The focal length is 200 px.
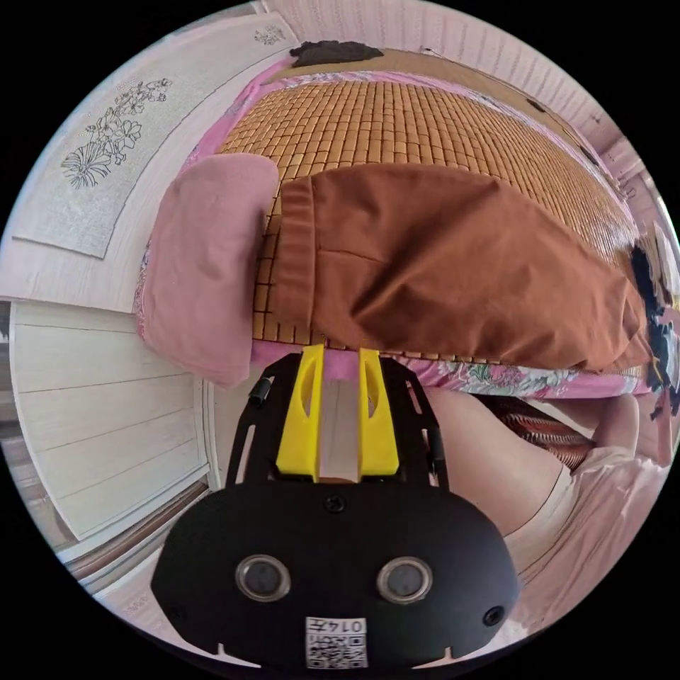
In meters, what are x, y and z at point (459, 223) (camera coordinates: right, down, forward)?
(0.165, -0.175, 0.221)

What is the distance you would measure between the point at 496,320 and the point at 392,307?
17.1 centimetres

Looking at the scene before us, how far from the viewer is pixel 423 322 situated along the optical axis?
257mm

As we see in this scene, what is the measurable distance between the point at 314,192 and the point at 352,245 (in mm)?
91

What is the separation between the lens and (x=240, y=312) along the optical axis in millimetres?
287

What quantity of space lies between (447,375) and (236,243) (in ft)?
1.255

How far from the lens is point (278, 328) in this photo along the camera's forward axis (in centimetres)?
31.5

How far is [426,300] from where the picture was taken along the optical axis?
0.816 ft

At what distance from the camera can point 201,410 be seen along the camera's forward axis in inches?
38.66

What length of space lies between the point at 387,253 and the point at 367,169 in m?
0.127

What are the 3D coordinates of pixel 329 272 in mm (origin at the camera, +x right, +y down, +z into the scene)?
(-16, -92, 236)

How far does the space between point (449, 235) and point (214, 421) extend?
1.366m

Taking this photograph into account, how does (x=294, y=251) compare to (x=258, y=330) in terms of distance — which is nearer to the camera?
(x=294, y=251)

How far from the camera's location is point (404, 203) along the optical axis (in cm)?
22.1

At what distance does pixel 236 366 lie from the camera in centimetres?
30.5

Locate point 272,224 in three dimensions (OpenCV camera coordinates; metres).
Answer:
(-0.123, -0.215, 0.300)

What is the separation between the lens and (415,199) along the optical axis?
21.8cm

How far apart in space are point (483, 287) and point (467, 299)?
1.42 inches

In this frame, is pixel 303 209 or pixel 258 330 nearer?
pixel 303 209

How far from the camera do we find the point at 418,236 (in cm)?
23.1
